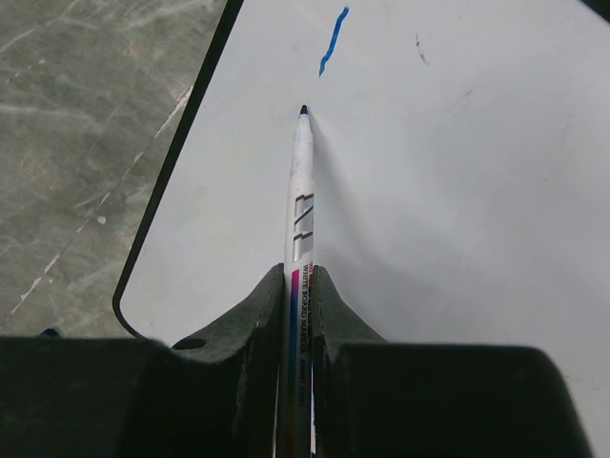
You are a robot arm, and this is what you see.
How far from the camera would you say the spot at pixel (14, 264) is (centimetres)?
28.6 cm

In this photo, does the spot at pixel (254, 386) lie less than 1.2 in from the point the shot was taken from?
no

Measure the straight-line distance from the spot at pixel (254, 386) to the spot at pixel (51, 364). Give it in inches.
1.8 in

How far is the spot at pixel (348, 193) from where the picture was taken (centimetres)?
16.8 cm

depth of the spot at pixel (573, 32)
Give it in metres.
0.119 m

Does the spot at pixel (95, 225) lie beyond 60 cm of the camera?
no

